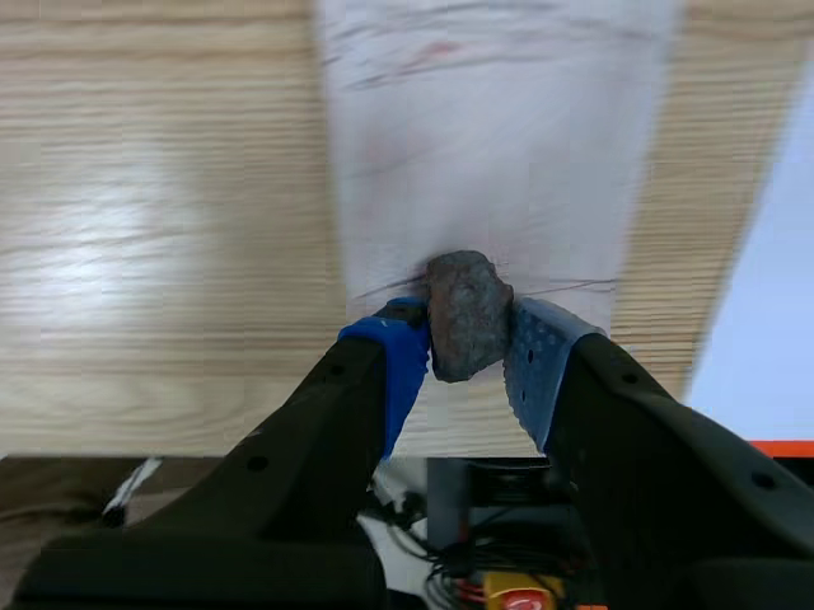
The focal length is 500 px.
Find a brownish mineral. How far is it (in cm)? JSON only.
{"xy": [468, 311], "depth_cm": 12.9}
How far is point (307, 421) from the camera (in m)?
0.088
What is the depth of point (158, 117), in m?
0.106
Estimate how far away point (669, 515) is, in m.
0.084
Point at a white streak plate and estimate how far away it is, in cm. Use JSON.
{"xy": [496, 165], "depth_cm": 10.1}
